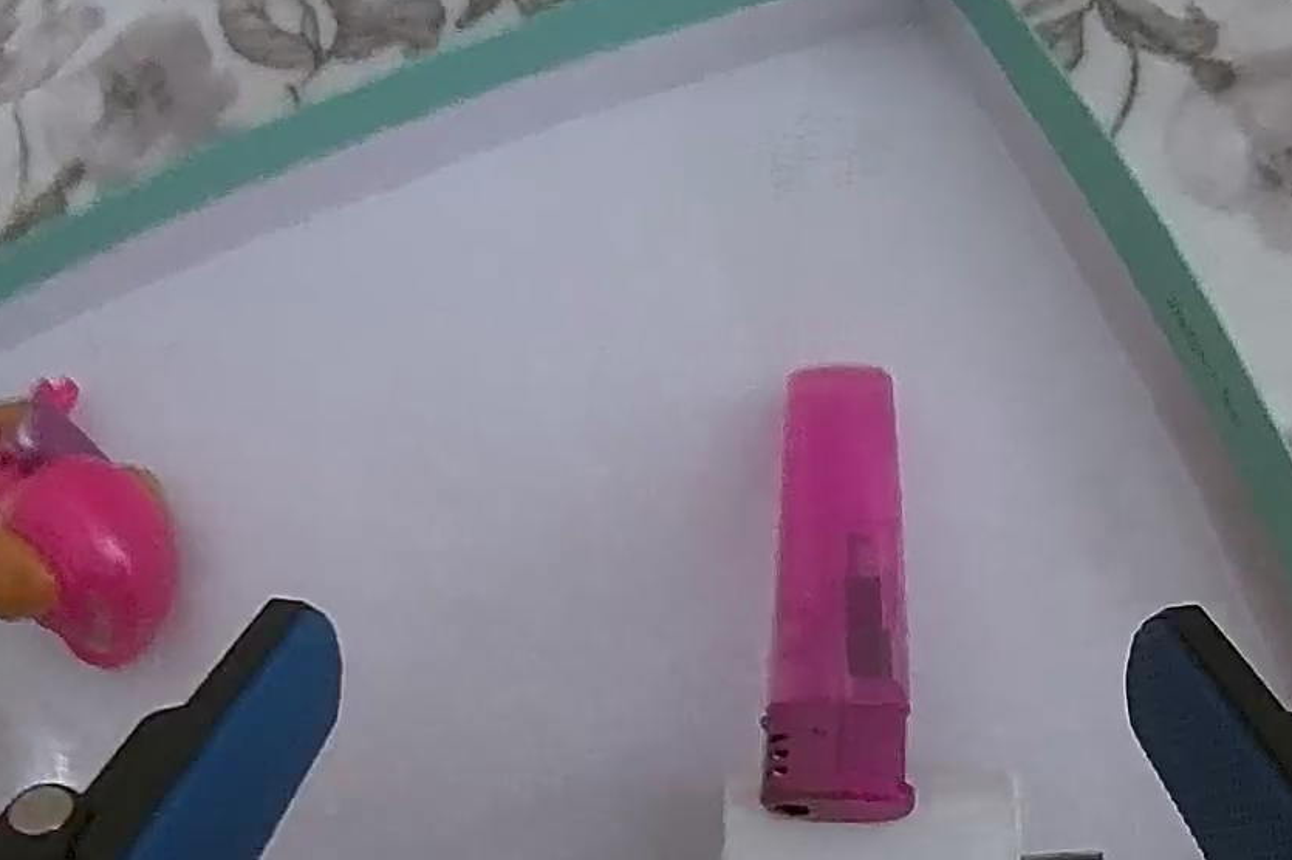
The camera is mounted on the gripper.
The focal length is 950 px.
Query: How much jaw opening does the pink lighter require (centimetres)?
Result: 1.9 cm
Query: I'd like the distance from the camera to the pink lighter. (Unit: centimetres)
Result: 12.2 cm
